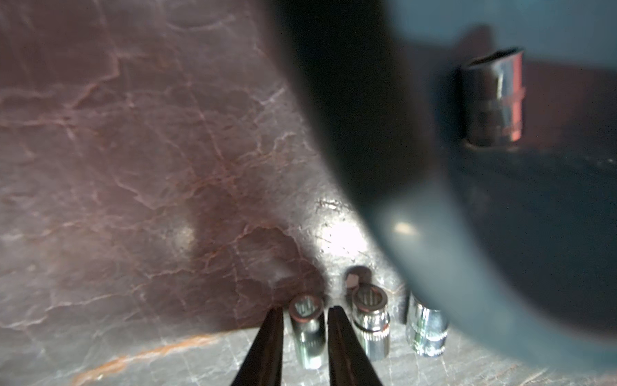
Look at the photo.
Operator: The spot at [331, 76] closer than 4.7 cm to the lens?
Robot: No
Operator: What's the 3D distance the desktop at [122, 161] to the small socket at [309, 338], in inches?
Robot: 3.5 in
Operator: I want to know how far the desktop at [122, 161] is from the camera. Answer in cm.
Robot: 6.9 cm
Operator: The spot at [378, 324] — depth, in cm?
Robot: 9.3 cm
